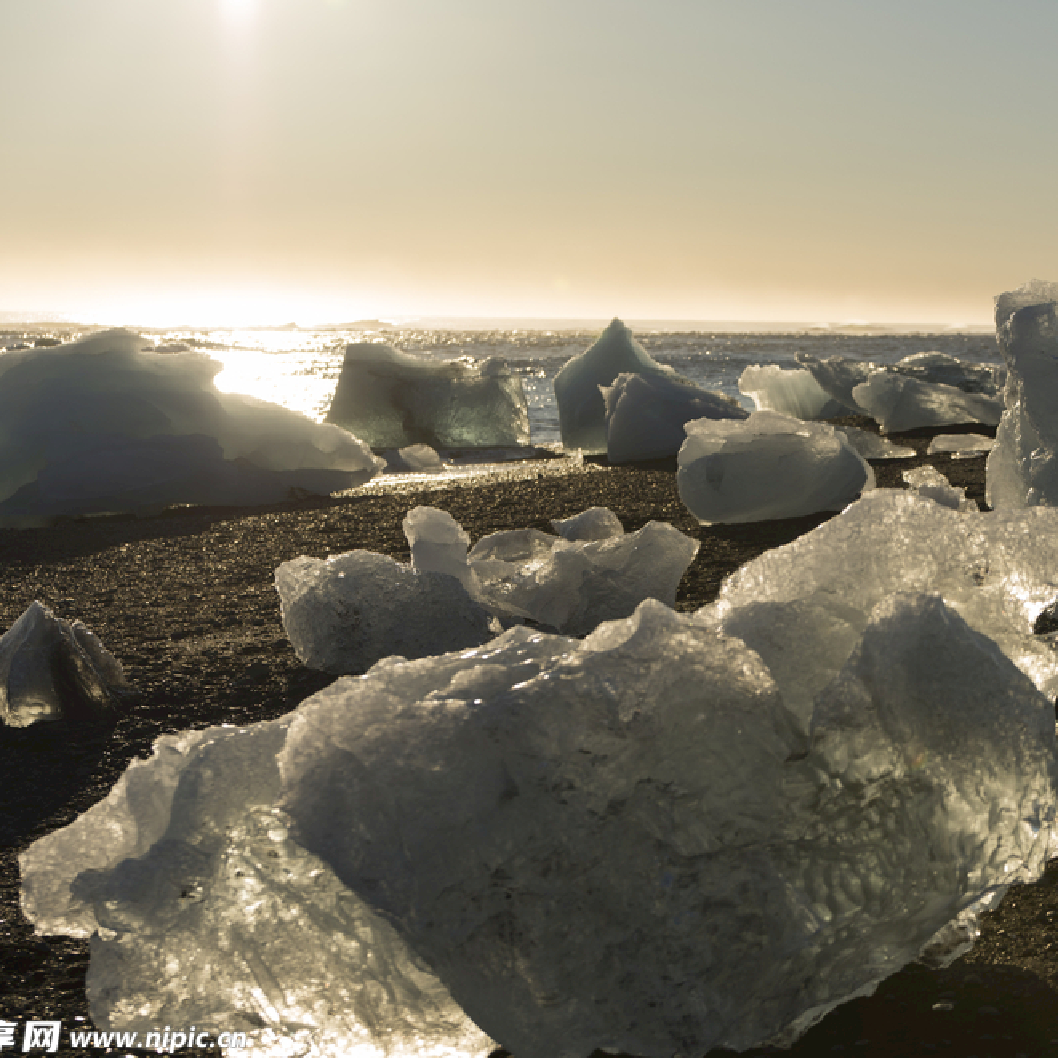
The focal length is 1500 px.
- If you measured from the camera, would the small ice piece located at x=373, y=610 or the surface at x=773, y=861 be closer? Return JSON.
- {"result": "surface at x=773, y=861"}
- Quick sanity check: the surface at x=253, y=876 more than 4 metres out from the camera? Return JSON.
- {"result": false}
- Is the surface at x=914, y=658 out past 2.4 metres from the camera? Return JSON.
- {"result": false}
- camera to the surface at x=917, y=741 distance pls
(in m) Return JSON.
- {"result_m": 1.63}
